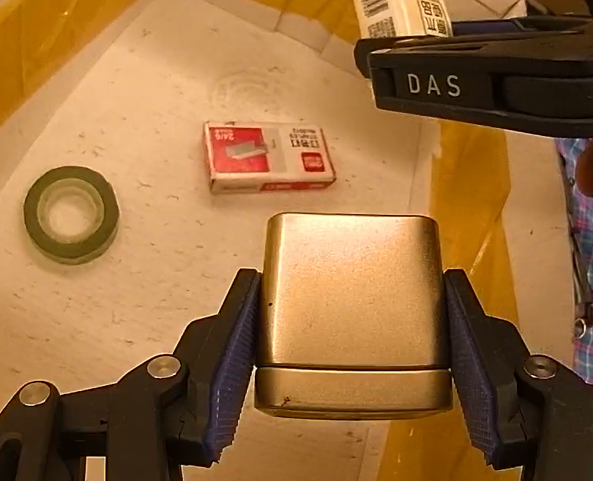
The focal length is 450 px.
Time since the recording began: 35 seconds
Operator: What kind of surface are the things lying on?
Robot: They are on a pale, scuffed surface with strips of yellowish-brown tape along its edges.
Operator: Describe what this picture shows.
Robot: A black gripper holds a gold-coloured metal container above a pale surface with a roll of green tape and a small red and white box, while another black device marked DAS is at the top right.
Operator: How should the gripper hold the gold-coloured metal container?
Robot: Grip it firmly on both sides and keep it level so the lid stays on.
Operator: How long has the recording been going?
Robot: 35 seconds
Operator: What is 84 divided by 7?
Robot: It is 12.
Operator: Work out whether the metal tin at (353, 308) or the spot at pixel (270, 442) is the more distant one.
Robot: The spot at pixel (270, 442)
